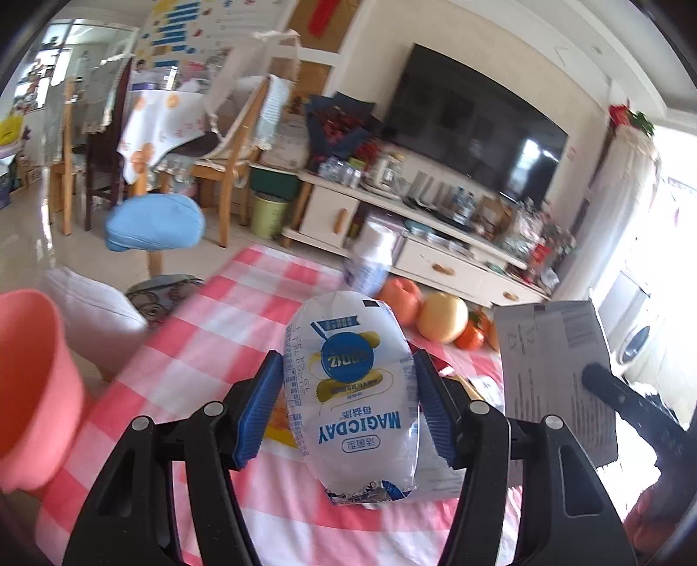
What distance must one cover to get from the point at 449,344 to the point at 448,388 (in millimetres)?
362

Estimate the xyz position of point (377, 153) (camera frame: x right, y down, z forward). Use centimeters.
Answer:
(15.0, -77.0, 139.2)

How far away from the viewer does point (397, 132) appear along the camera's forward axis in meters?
1.363

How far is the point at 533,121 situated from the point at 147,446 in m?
2.033

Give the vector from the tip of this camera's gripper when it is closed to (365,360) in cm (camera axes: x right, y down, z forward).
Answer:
(0.6, -0.6, -2.7)

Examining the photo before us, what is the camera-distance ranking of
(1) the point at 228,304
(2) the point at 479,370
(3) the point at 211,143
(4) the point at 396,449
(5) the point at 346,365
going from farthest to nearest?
(3) the point at 211,143 > (2) the point at 479,370 > (1) the point at 228,304 > (5) the point at 346,365 > (4) the point at 396,449

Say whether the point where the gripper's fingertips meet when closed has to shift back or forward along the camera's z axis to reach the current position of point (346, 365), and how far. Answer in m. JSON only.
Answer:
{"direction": "back", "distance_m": 0.028}

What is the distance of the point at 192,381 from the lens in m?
0.213

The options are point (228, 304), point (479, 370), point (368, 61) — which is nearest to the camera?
point (228, 304)

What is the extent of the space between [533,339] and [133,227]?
0.693m

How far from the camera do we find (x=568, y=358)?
5.23 inches

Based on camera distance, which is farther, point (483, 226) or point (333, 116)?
point (483, 226)

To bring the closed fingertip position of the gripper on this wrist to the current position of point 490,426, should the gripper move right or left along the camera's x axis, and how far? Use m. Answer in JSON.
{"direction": "right", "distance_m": 0.040}

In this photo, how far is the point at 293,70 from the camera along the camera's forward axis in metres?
1.146

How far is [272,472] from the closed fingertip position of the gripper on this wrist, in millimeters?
137

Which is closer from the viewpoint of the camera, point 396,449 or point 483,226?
point 396,449

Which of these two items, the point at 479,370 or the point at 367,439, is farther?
the point at 479,370

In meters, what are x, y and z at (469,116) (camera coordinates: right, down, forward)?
(0.714, -1.031, 1.256)

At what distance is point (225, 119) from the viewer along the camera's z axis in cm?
101.2

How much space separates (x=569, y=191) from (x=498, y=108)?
2.773 feet

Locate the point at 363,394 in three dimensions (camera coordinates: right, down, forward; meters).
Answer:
(0.005, 0.040, 0.095)

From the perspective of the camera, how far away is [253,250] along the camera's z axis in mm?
465

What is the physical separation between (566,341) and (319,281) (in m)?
0.373

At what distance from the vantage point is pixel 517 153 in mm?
1322

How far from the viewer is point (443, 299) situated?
1.265ft

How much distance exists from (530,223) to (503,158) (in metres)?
0.450

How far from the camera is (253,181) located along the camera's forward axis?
54.77 inches
